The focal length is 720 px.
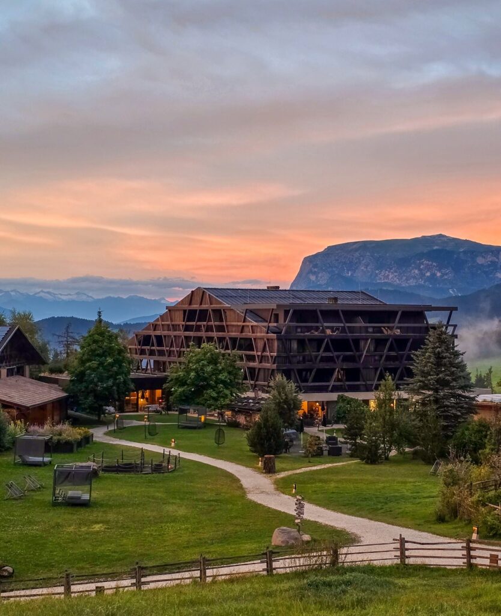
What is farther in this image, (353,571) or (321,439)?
(321,439)

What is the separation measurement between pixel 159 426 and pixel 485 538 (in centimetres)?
4633

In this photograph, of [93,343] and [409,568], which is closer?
[409,568]

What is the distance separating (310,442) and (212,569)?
31.9 metres

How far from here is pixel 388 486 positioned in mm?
39969

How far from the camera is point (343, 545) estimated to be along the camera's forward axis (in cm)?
2661

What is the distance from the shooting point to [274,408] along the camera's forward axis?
62625mm

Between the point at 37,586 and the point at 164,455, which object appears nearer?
the point at 37,586

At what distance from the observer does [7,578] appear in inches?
930

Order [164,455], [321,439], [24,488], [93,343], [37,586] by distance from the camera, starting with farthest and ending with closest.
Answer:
1. [93,343]
2. [321,439]
3. [164,455]
4. [24,488]
5. [37,586]

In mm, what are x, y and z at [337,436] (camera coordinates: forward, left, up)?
(67000, -8095, -11960)

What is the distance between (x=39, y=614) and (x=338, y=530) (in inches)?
581

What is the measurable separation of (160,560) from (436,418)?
3258 cm

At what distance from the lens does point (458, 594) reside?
20266 millimetres

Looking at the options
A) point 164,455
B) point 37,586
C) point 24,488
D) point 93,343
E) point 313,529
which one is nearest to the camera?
point 37,586

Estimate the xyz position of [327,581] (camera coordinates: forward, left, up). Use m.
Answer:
(21.11, -2.25, -8.02)

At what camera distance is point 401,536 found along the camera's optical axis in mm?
23953

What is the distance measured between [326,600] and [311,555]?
12.8 feet

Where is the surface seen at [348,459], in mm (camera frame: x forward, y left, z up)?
(54312, -7380, -11421)

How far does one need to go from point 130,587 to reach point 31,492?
1564cm

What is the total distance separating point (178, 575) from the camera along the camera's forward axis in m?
23.1

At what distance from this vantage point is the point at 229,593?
20.2m

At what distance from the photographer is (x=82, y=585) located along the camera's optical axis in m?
21.9
